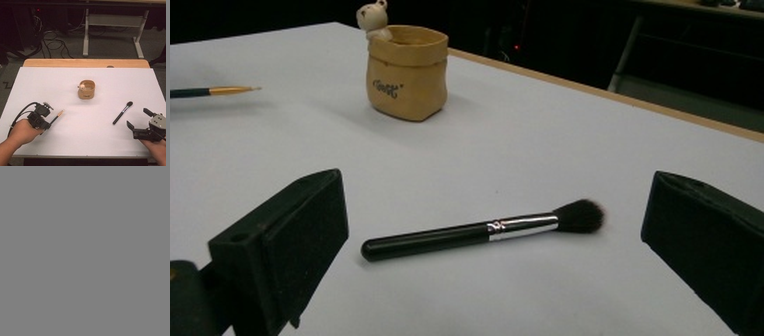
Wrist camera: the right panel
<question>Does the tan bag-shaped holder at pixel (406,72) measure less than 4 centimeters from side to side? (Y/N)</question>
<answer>N</answer>
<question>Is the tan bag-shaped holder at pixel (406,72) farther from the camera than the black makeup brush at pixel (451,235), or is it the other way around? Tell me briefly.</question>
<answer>the tan bag-shaped holder</answer>
